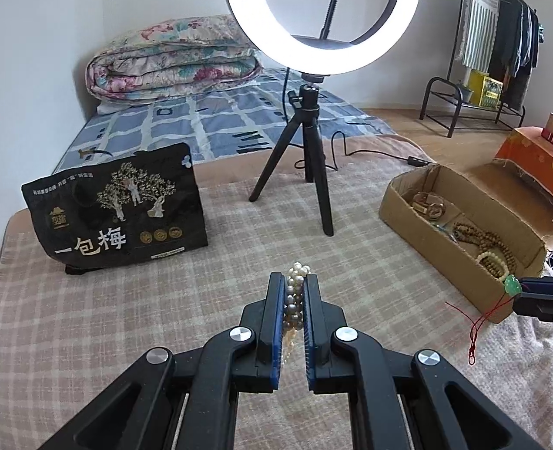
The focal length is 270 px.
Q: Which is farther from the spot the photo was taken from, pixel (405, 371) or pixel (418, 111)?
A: pixel (418, 111)
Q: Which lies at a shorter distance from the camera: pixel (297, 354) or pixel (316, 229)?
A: pixel (297, 354)
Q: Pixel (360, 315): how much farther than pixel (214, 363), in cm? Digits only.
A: 21.0
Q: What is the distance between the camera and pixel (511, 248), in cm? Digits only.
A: 32.1
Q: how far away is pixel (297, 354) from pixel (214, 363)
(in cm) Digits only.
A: 20.3
